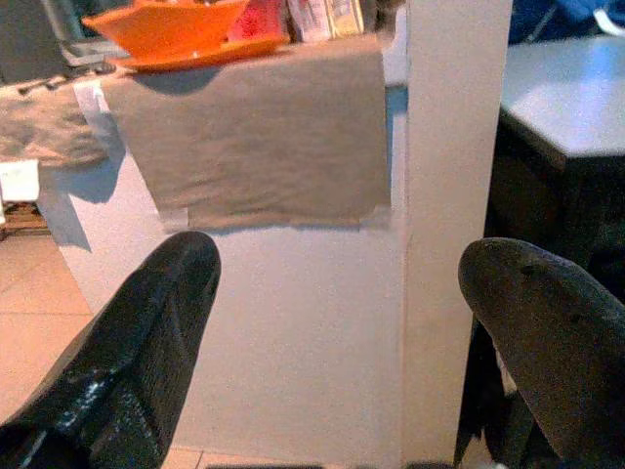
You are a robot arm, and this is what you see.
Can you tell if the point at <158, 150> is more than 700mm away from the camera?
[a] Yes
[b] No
[b] No

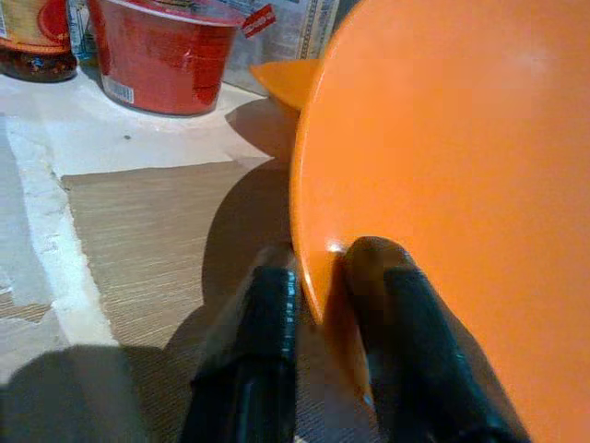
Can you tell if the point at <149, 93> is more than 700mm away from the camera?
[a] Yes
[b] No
[b] No

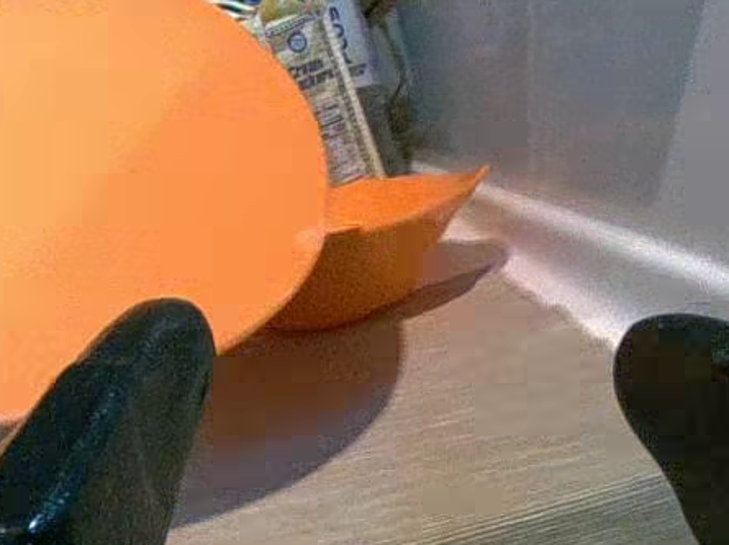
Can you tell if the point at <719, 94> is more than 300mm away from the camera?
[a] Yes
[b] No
[b] No

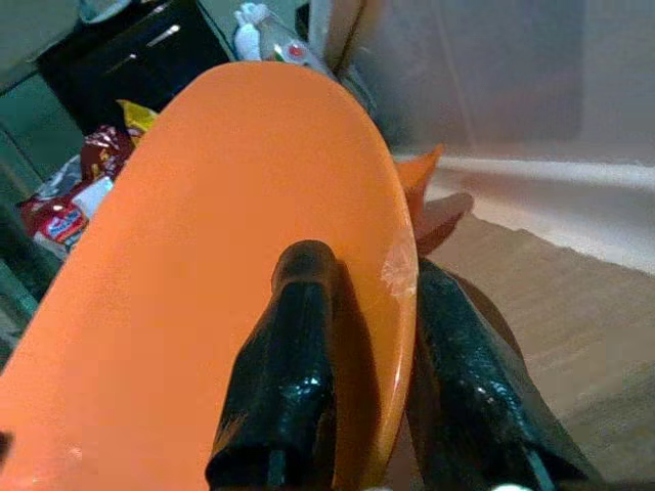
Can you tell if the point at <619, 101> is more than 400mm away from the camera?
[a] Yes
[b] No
[b] No

